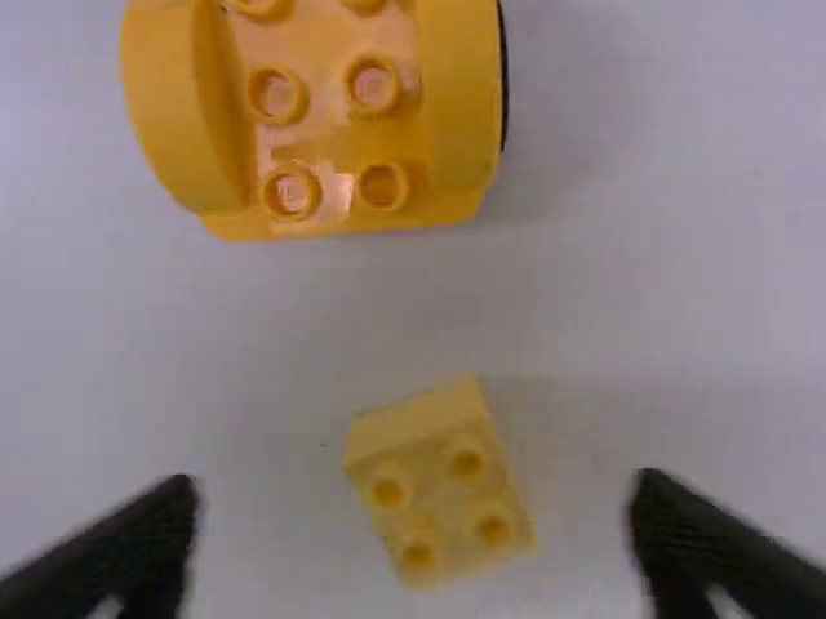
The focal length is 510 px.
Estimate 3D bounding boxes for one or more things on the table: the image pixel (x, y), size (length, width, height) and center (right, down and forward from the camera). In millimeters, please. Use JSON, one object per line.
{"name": "yellow toy brick", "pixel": [431, 476], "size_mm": [32, 29, 25], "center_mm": [6, 36, 110]}

